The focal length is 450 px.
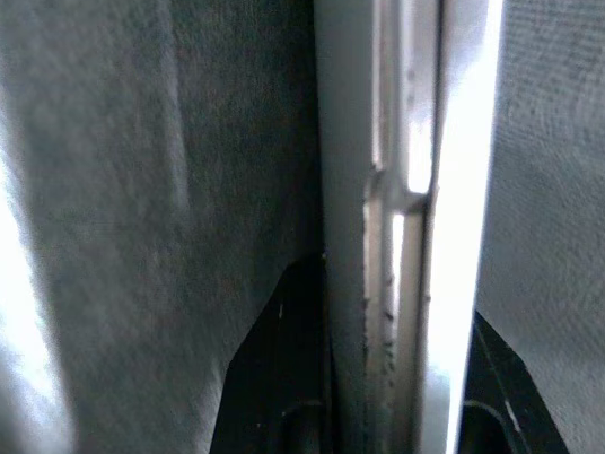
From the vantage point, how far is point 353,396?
6.2cm

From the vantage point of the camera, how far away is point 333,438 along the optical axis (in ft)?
0.218

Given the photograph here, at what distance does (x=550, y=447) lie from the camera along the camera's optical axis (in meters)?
0.057

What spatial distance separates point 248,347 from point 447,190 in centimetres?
3.7

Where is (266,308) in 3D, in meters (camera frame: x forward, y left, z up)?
(0.073, 0.006, -0.013)

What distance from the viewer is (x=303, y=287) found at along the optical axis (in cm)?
7.5

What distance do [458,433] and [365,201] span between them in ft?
0.113

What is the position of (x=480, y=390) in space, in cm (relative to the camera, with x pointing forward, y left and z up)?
(6.2, -2.5, -2.3)

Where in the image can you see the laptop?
(404,179)

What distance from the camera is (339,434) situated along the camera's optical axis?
0.223 ft

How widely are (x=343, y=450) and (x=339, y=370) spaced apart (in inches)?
0.51

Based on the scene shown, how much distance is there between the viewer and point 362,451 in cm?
6.3

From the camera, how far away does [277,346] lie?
0.222 feet

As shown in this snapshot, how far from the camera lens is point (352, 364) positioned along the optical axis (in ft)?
0.199
